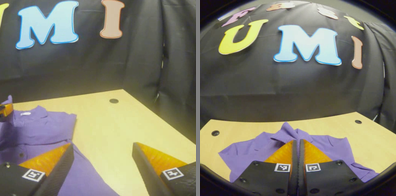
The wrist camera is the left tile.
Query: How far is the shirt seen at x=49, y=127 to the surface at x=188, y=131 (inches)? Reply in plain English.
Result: In the real scene, the shirt seen at x=49, y=127 and the surface at x=188, y=131 are separated by 31.1 inches, point to point.
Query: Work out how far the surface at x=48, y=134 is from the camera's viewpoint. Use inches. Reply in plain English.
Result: The distance between the lens and the surface at x=48, y=134 is 14.9 inches.
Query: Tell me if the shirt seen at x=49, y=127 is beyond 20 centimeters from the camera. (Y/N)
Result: Y
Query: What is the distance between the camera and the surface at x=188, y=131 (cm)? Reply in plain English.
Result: Looking through the camera, the surface at x=188, y=131 is about 59.3 centimeters away.
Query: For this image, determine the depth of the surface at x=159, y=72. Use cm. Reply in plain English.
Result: Along the camera's viewing axis, the surface at x=159, y=72 is 72.0 centimeters out.
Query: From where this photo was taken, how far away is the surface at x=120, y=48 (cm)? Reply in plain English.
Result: The depth of the surface at x=120, y=48 is 68.3 centimeters.
